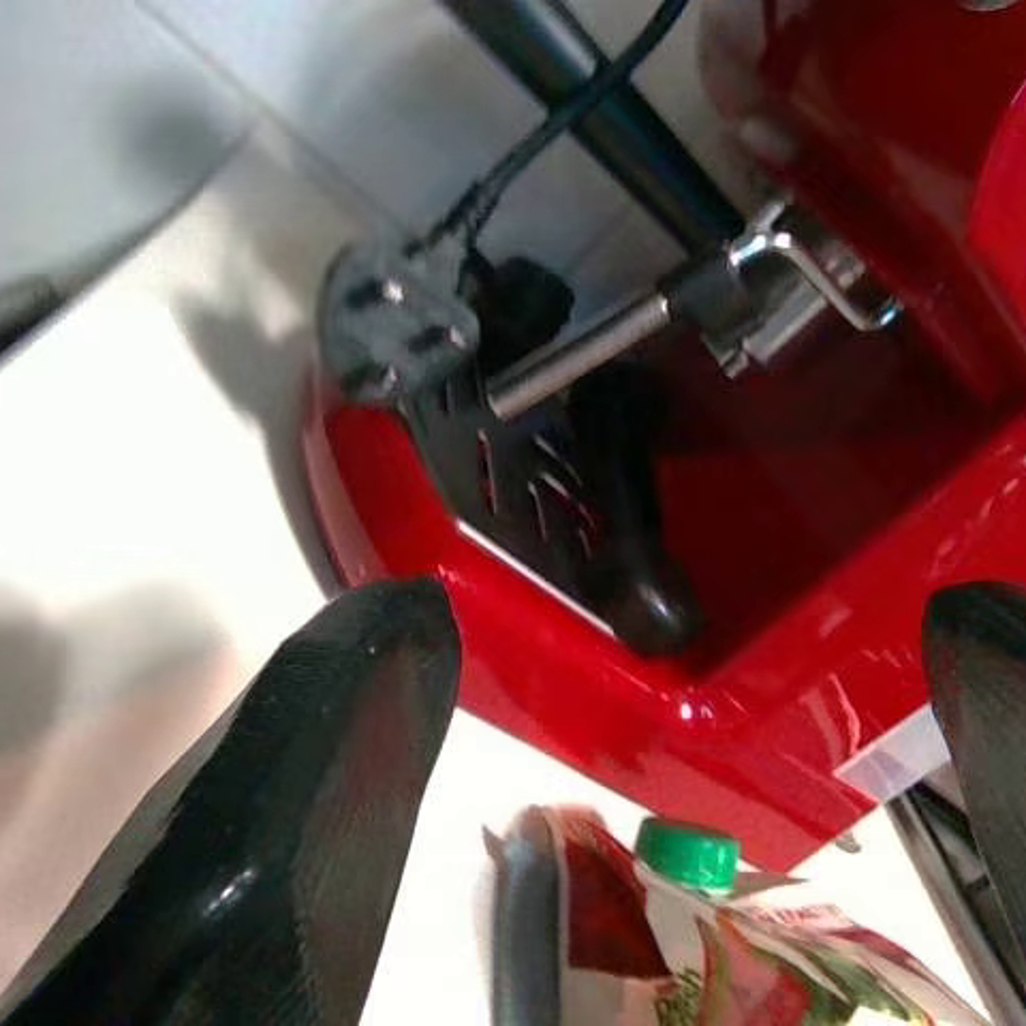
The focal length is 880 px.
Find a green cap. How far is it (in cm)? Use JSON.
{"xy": [695, 856], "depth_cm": 26.2}
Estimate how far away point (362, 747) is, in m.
0.072
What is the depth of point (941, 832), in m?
0.514
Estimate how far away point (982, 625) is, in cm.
9.1
